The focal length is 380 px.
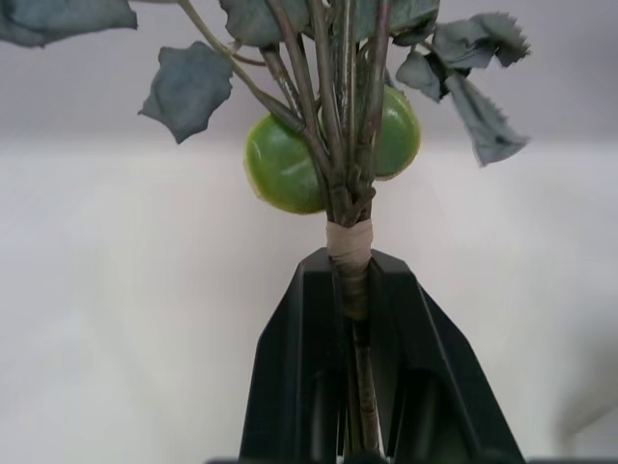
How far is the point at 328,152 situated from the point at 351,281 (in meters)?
0.030

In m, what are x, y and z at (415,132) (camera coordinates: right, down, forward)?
(0.026, -0.024, 0.092)

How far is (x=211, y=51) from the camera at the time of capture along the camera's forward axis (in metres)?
0.091

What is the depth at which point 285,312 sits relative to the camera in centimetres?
7.3

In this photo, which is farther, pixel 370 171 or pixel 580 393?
pixel 580 393

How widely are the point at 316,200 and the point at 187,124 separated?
36 millimetres

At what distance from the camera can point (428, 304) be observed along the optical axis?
2.84 inches

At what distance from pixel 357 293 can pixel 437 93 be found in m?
0.058

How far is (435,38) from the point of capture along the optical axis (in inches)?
3.75

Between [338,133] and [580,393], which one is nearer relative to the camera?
[338,133]

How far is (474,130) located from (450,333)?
62mm

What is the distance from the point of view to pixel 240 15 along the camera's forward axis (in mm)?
78

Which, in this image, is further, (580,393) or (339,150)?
(580,393)

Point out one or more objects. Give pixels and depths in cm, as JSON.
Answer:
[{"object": "taped stem", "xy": [350, 254], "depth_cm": 8.7}]

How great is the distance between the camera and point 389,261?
8.7 centimetres

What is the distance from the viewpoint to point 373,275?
0.086m

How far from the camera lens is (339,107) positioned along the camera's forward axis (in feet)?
0.273

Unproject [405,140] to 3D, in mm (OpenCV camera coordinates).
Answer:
(23, -22, 90)
